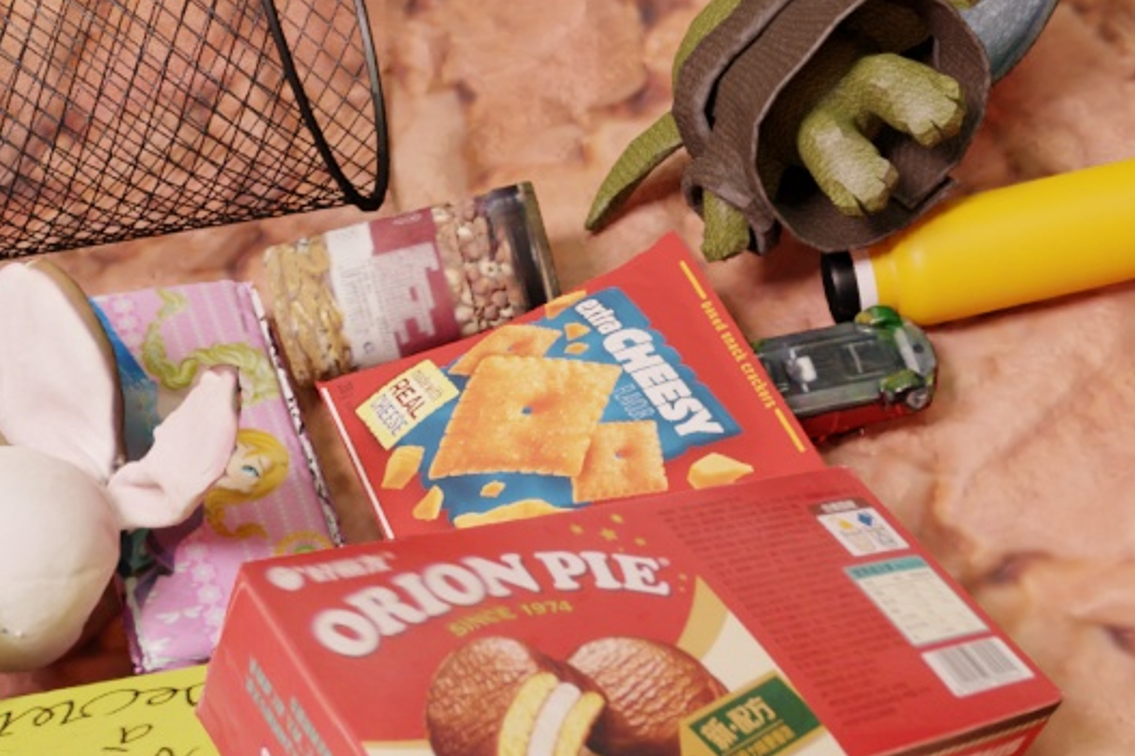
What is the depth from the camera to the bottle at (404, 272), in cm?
75.3
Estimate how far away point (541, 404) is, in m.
0.670
